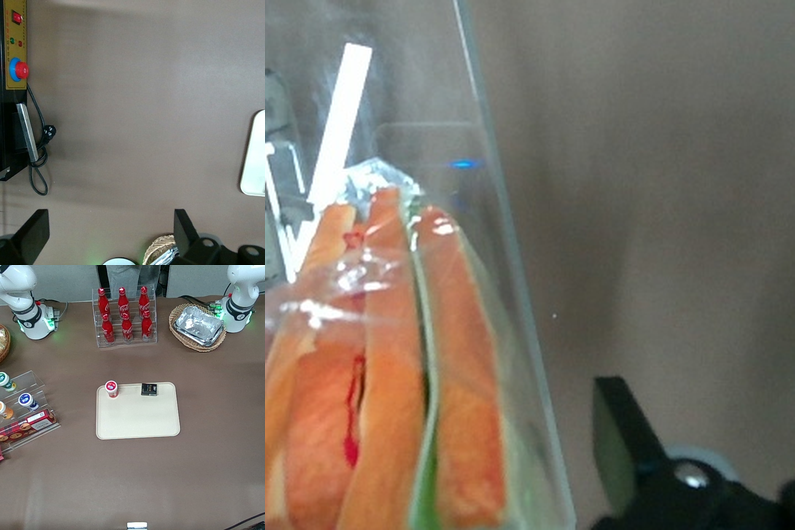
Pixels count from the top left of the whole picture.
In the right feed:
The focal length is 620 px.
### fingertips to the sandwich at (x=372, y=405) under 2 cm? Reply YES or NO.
NO

